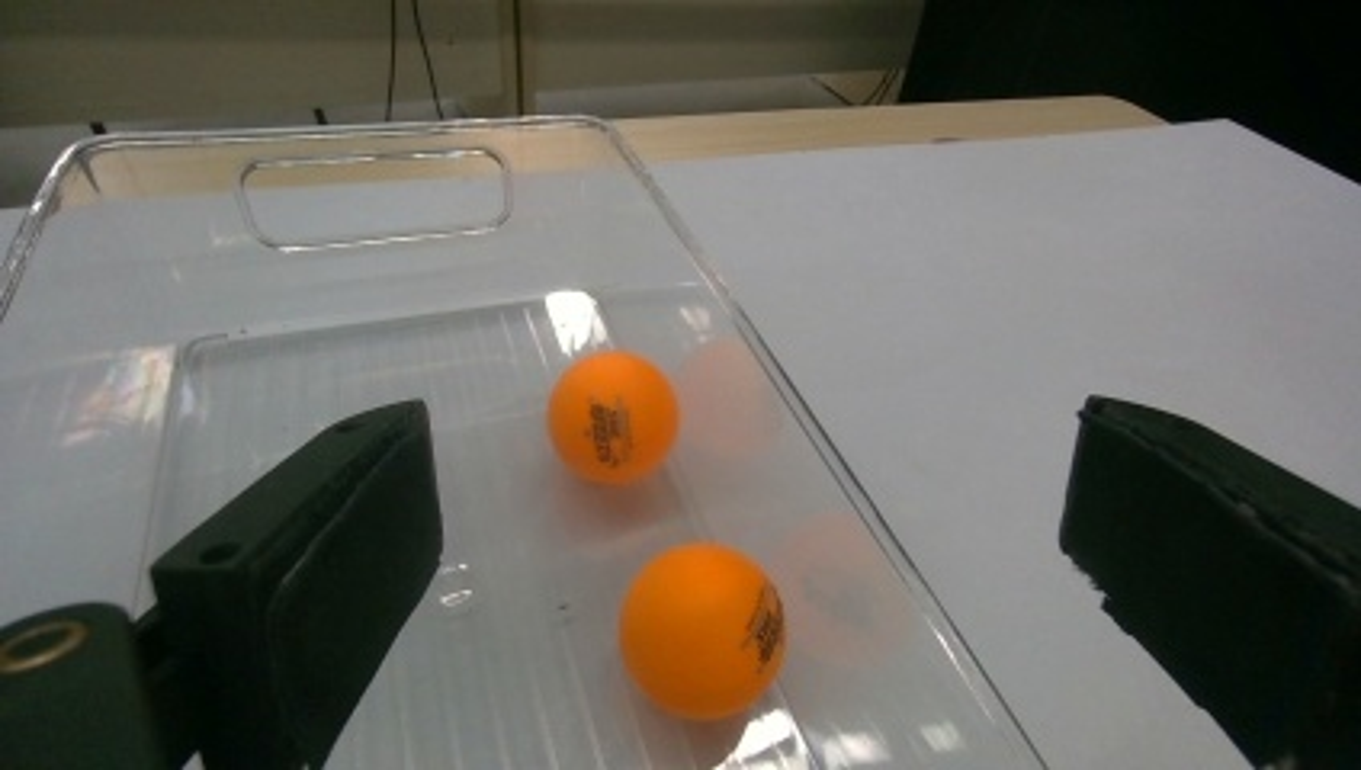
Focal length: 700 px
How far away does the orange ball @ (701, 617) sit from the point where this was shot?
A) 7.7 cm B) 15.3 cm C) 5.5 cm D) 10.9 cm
B

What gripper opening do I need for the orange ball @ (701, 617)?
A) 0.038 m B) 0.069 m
A

